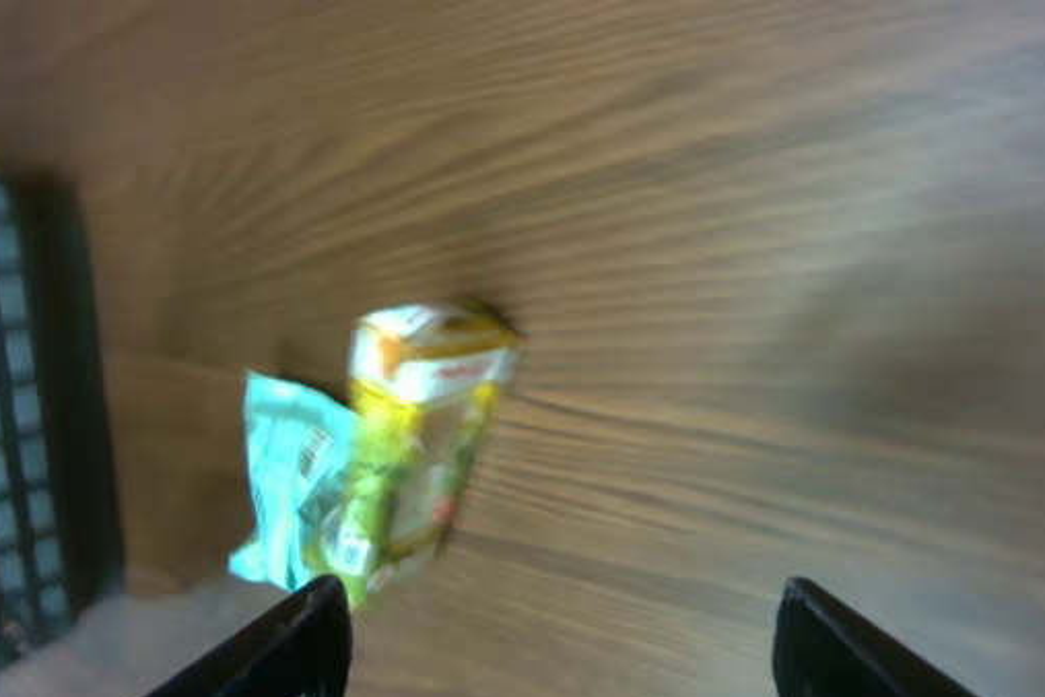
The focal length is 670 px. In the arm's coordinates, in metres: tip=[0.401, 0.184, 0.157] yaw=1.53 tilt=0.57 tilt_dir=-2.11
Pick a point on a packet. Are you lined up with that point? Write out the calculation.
Packet: at (433, 353)
Going straight down, the gripper lands at: (790, 400)
Offset right in the image ≈ -0.122 m
Offset up in the image ≈ 0.014 m
Image right, in the arm's axes = (cos(yaw), sin(yaw)) = (cos(1.53), sin(1.53)) = (0.041, 0.999)
Image up, in the arm's axes = (-sin(yaw), cos(yaw)) = (-0.999, 0.041)
Move = offset right × image right + offset up × image up = -0.122 × (0.041, 0.999) + 0.014 × (-0.999, 0.041) = (-0.019, -0.121) m
New position = tip + move = (0.401, 0.184) + (-0.019, -0.121) = (0.382, 0.063) m
Distance to move = √((-0.019)² + (-0.121)²) = 0.122 m
Lined up (within 0.02 m)? 0.122 ≥ 0.02, so no
